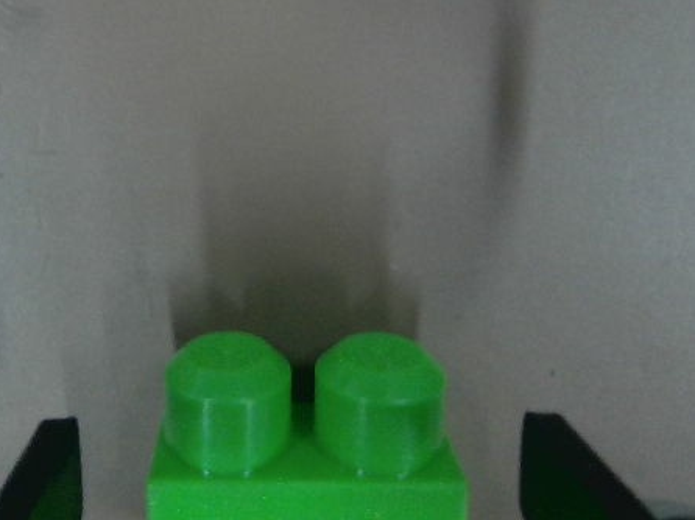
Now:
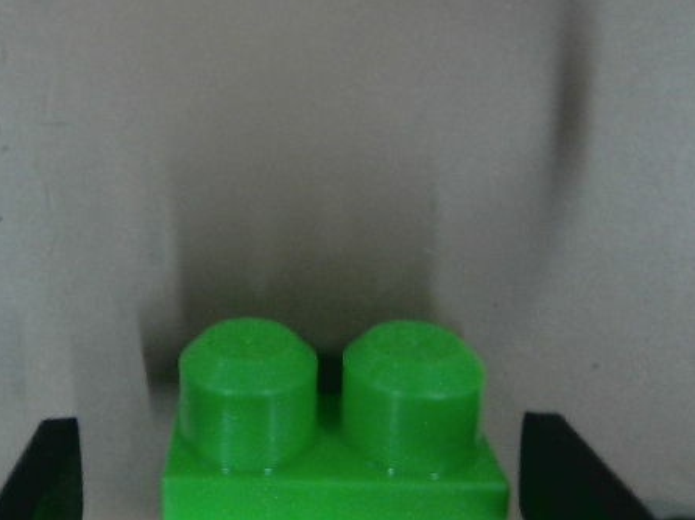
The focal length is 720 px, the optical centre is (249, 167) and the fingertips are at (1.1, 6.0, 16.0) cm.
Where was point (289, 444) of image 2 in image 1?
[266, 449]
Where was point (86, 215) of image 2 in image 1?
[75, 237]
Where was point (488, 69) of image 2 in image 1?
[437, 91]
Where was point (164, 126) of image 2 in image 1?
[147, 154]
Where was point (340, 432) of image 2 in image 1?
[313, 436]
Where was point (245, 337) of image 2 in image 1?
[223, 349]
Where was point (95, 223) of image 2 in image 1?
[84, 243]
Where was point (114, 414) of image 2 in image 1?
[102, 423]
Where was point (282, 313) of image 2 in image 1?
[259, 326]
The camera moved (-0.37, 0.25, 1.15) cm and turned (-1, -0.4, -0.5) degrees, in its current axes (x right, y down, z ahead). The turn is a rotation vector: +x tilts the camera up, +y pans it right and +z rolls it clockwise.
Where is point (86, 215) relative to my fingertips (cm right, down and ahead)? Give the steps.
Match in image 1: (75, 237)
Lens distortion: small
Corrected for the turn = (75, 237) rotated by (1, 0.4, 0.5) degrees = (80, 223)
Disparity in y = 223 - 215 = 8 px, too small to triangulate
Depth ~ 15.2 cm
Right of the camera = (x - centre x) * depth / focal length = (86 - 249) * 15.2 / 720 = -3.4 cm
Down from the camera = (y - centre y) * depth / focal length = (215 - 167) * 15.2 / 720 = 1.0 cm
From the fingertips = (right, down, depth) - fingertips = (-3.4, 1.0, 15.2) - (1.1, 6.0, 16.0) = (-4.5, -5.0, -0.8) cm
Between the fingers? no
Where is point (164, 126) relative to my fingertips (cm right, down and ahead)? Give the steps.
Match in image 1: (147, 154)
Lens distortion: small
Corrected for the turn = (147, 154) rotated by (1, 0.4, 0.5) degrees = (152, 141)
Disparity in y = 141 - 126 = 15 px
Pixels from centre = 141 - 167 = -26 px
Depth = (focal length * move down - pixels from centre * move ahead) / disparity = (720 * 0.25 - (-26) * 1.15) / 15 = (180 - (-29.9)) / 15 = 209.9 / 15 = 14.0 cm
Right of the camera = (x - centre x) * depth / focal length = (164 - 249) * 14.0 / 720 = -1.7 cm
Down from the camera = (y - centre y) * depth / focal length = (126 - 167) * 14.0 / 720 = -0.8 cm
From the fingertips = (right, down, depth) - fingertips = (-1.7, -0.8, 14.0) - (1.1, 6.0, 16.0) = (-2.8, -6.8, -2.0) cm
Between the fingers? no
